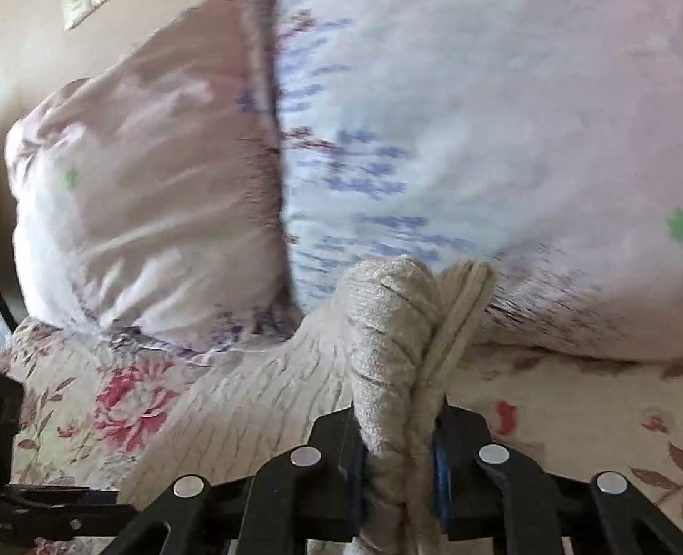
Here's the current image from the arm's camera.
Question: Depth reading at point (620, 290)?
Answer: 19.9 cm

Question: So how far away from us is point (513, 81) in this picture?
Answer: 18.5 cm

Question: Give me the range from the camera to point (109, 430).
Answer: 29.8 cm

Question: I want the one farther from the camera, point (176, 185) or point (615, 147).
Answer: point (176, 185)

